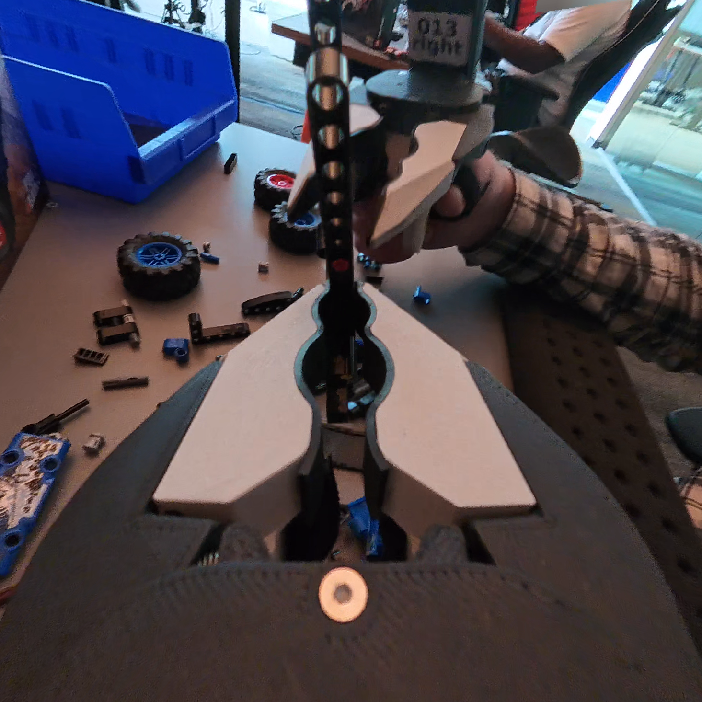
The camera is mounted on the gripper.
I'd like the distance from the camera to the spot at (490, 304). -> approx. 366 mm
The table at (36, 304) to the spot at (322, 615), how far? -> approx. 298 mm
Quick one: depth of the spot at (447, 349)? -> approx. 99 mm
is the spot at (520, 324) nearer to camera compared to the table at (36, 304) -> no
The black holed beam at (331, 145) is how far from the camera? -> approx. 86 mm
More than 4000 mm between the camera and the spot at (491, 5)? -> no
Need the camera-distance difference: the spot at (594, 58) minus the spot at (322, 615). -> approx. 1361 mm
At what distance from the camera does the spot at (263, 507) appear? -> approx. 68 mm
